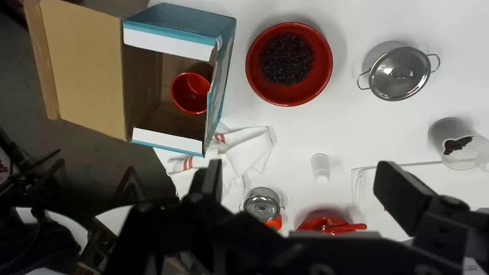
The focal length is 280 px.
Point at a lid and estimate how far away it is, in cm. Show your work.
Location: (262, 207)
Edge pixels: (249, 197), (275, 216)
Size in pixels = √((275 − 249)² + (216 − 197)²) = 32 px
Physical size ≈ 9.1 cm
Distance = focal length × physical size ÷ size in pixels = 280 × 9.1 ÷ 32 = 79.6 cm
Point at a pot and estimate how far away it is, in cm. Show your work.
Location: (396, 63)
Edge pixels: (364, 60), (425, 82)
Size in pixels = √((425 − 364)² + (82 − 60)²) = 65 px
Physical size ≈ 11.5 cm
Distance = focal length × physical size ÷ size in pixels = 280 × 11.5 ÷ 65 = 49.5 cm
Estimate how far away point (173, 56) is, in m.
0.615
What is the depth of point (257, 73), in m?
0.588
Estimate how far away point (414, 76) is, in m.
0.497
